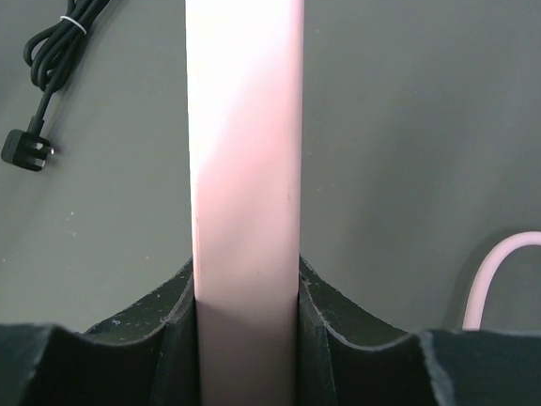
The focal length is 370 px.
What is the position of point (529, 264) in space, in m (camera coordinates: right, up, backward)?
(0.144, -0.034, -0.207)

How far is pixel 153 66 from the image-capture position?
1.135ft

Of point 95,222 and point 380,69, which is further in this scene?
point 95,222

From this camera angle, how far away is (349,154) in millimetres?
259

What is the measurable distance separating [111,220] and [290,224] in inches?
10.58

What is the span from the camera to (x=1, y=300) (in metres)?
0.34

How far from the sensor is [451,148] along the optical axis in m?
0.24

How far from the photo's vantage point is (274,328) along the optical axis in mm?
95

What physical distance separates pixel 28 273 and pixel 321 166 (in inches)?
11.41

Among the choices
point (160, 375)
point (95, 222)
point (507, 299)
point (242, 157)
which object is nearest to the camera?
point (160, 375)

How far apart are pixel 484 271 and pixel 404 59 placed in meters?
0.15

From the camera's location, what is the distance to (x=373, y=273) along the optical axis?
0.768 feet

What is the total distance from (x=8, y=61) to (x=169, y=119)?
0.888 feet

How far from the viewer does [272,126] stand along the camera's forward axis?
0.09 metres

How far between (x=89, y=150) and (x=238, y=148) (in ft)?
1.02

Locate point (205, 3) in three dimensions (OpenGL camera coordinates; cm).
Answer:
(-1.4, 4.4, -8.1)

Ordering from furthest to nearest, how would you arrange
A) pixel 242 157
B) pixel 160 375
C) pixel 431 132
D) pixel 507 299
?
pixel 431 132 > pixel 507 299 > pixel 242 157 > pixel 160 375

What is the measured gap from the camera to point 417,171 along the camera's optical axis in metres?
0.24

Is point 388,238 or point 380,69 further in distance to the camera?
point 380,69

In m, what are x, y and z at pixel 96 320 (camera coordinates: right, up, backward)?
(-0.144, -0.098, -0.298)

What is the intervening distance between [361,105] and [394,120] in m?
0.03

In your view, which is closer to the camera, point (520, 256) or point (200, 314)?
point (200, 314)

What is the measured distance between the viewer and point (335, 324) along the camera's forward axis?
3.16 inches
